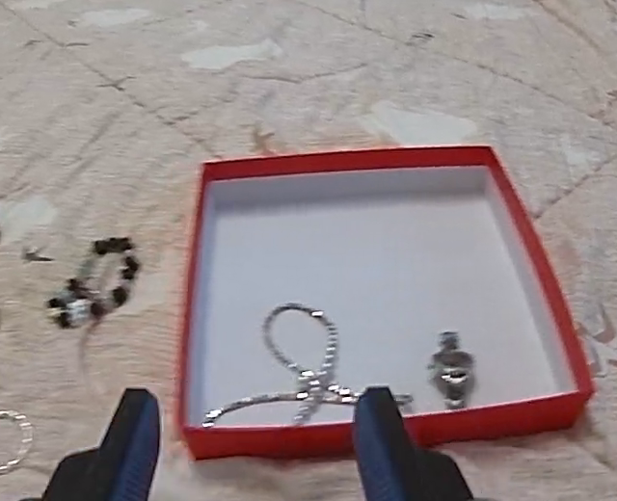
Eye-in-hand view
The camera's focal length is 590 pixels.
Input: Of point column 42, row 42 and point column 182, row 470, which sits deeper in the scene? Reply in plain English.
Output: It would be point column 42, row 42.
Input: Of point column 35, row 259 and point column 478, row 83, which sits deeper in the scene? Reply in plain English.
Output: It would be point column 478, row 83.
Input: Of point column 597, row 362 and point column 211, row 431, which sits deeper in the scene? Reply in plain English.
Output: It would be point column 597, row 362.
